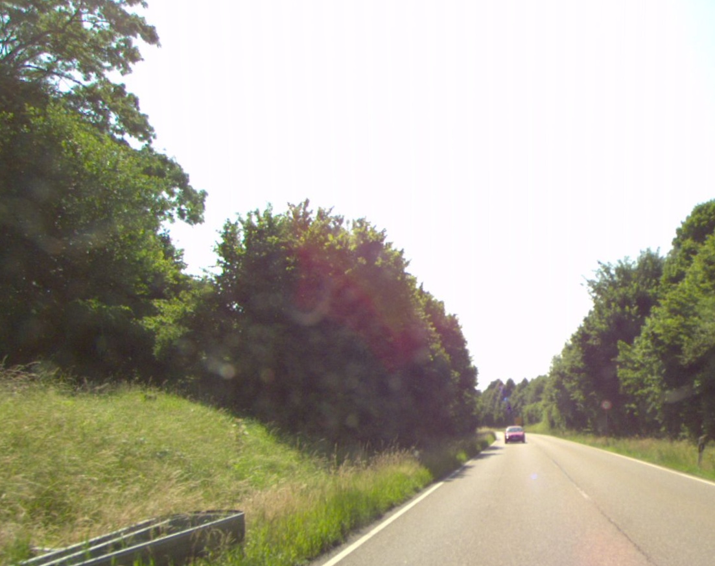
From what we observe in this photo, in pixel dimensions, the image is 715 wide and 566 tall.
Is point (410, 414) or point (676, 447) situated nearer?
point (676, 447)

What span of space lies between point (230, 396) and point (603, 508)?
14615 millimetres

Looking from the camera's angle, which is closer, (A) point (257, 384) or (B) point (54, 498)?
(B) point (54, 498)

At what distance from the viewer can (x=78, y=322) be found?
2724 centimetres

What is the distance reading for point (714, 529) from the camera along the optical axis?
7039 millimetres

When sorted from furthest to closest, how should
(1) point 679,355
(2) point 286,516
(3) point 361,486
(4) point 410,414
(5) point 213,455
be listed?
(4) point 410,414 → (1) point 679,355 → (5) point 213,455 → (3) point 361,486 → (2) point 286,516

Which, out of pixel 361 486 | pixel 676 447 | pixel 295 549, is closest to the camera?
pixel 295 549

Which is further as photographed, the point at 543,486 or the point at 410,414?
the point at 410,414

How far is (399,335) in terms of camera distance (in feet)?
89.2

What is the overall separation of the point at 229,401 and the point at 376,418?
17.4 ft

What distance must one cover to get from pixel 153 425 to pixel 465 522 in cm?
696

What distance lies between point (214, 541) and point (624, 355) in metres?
29.1

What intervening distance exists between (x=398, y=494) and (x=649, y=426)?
69.0 ft

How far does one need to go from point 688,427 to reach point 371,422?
1321 centimetres

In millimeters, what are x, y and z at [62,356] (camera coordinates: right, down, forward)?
(-14638, 4216, 35649)

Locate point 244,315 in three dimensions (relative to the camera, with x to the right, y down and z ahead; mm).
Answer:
(-4110, 1432, 25239)

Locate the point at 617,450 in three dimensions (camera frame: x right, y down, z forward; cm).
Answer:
(1234, 770, 2570)

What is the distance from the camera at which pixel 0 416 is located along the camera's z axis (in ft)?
37.4

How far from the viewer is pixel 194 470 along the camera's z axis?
1204 cm

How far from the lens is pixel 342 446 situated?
2095 centimetres

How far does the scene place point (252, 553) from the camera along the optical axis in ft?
20.5

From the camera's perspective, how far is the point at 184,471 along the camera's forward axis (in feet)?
37.5

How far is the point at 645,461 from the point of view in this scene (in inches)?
773
